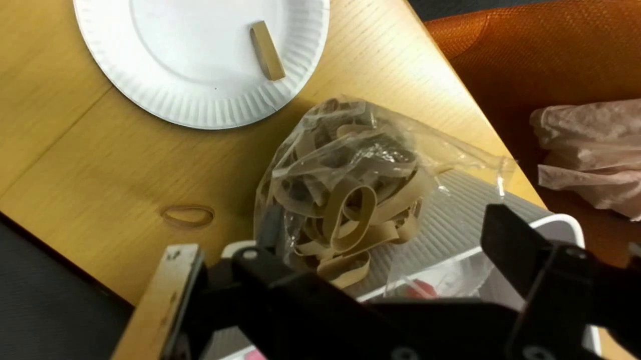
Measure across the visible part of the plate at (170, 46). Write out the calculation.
Real size ≈ 20.1 cm
Opposite edges: (98, 64), (317, 64)
Size in the image = 317 - 98 = 219 px
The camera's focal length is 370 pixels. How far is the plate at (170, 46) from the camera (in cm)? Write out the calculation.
Depth = focal length * real size / size in the image = 370 * 20.1 / 219 = 34.0 cm
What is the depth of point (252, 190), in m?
0.408
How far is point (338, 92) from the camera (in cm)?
38.6
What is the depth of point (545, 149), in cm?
59.9
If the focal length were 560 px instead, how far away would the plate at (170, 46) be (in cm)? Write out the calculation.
Depth = focal length * real size / size in the image = 560 * 20.1 / 219 = 51.4 cm
